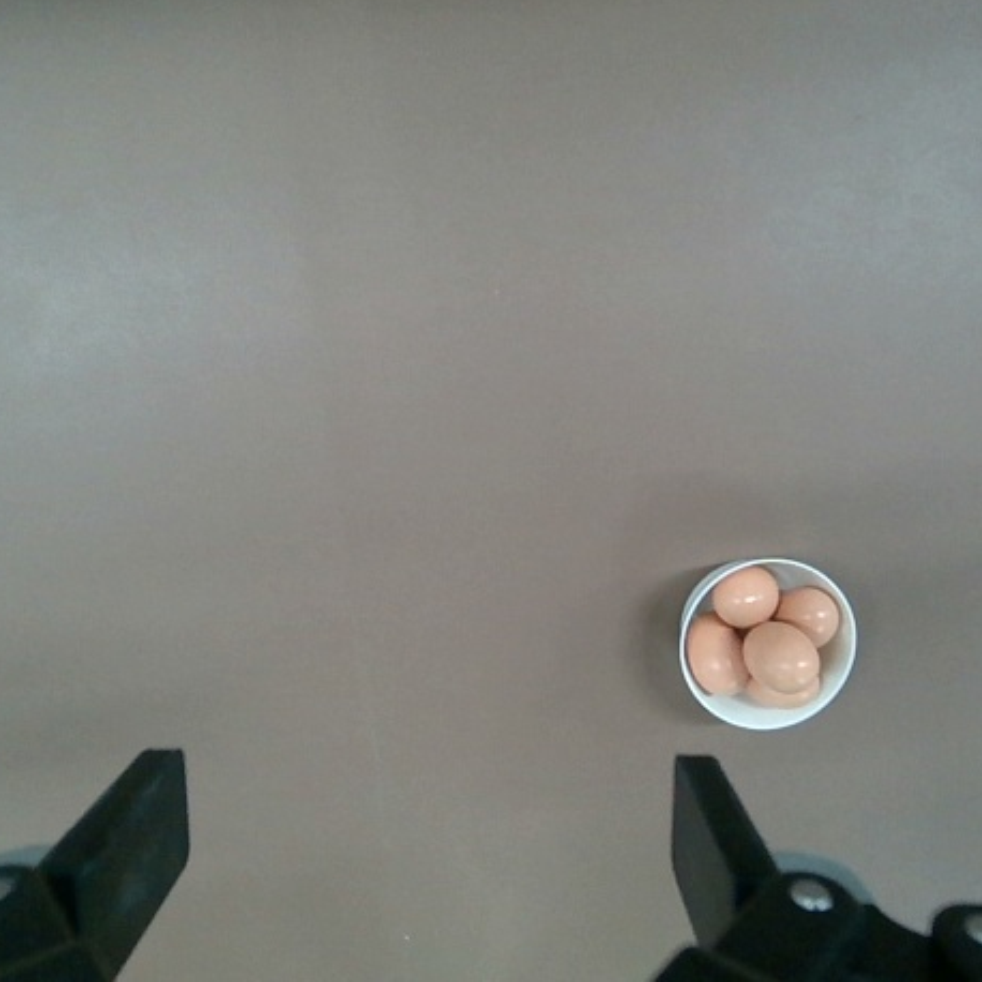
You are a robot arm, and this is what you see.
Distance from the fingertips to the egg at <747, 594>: forty-three centimetres.
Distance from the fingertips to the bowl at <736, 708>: forty-five centimetres.
